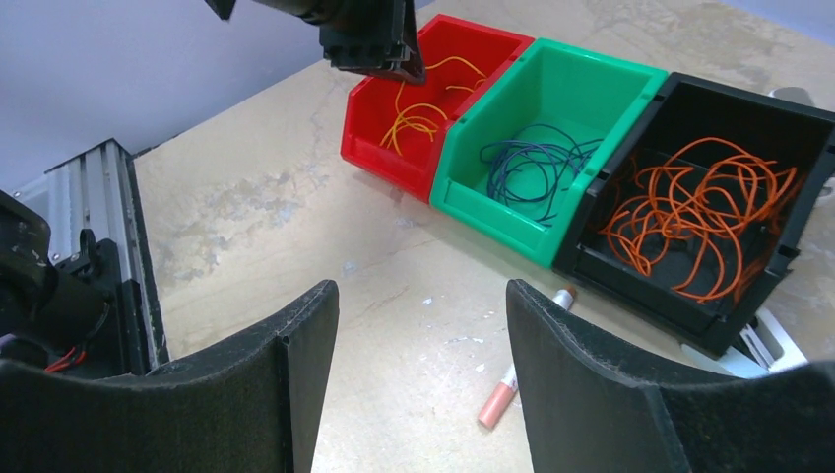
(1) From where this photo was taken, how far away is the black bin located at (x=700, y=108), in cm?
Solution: 33.4 centimetres
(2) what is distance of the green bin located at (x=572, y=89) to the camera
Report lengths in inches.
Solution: 15.7 inches
